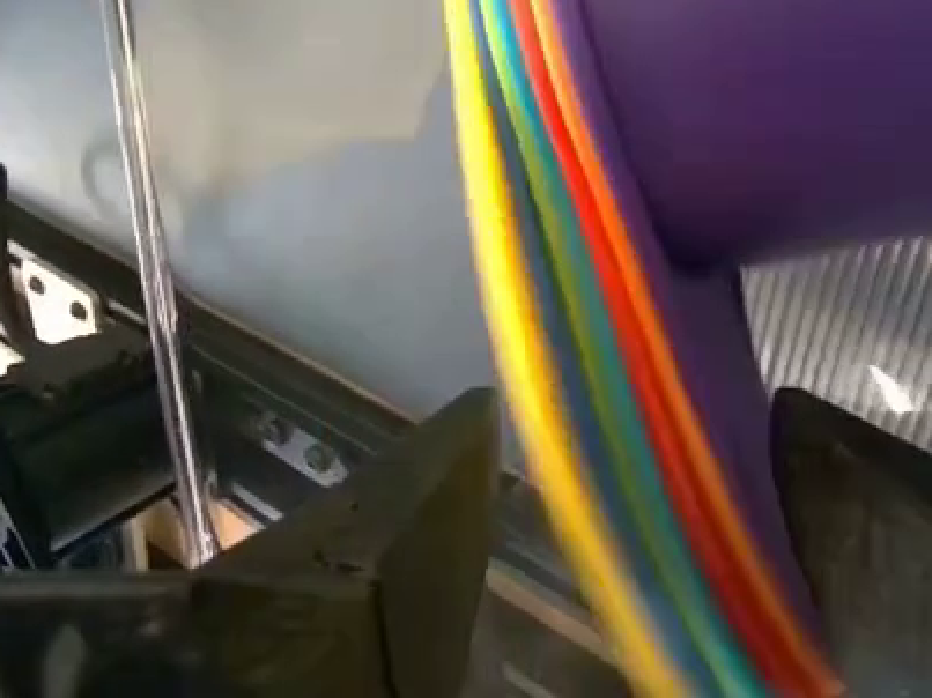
### If the camera were centred on the stacked handles at (x=597, y=456) and should pan to centre the measuring cups at (x=840, y=49), which pan direction would be an error, left or right?
left

### To nest the stacked handles at (x=597, y=456) onto the measuring cups at (x=840, y=49), which horizontal direction must the stacked handles at (x=597, y=456) move as the camera sees it: left or right?
right

